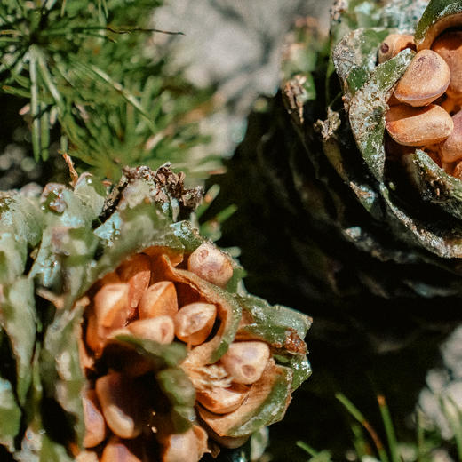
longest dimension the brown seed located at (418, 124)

1.2 cm.

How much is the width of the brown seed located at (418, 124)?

0.7 cm.

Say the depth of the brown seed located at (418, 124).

15.7 cm.

